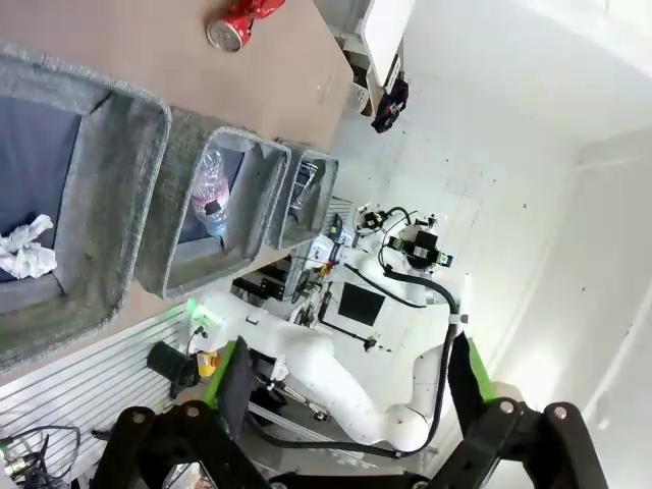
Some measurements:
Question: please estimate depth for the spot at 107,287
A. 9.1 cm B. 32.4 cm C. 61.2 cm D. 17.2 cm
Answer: B. 32.4 cm

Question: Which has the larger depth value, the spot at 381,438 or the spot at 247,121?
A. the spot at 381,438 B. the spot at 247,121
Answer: A. the spot at 381,438

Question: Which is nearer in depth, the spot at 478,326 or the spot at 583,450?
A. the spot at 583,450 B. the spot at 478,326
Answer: A. the spot at 583,450

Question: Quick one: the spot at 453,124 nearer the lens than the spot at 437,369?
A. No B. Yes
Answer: A. No

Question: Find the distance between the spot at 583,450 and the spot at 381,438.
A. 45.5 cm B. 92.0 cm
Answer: B. 92.0 cm

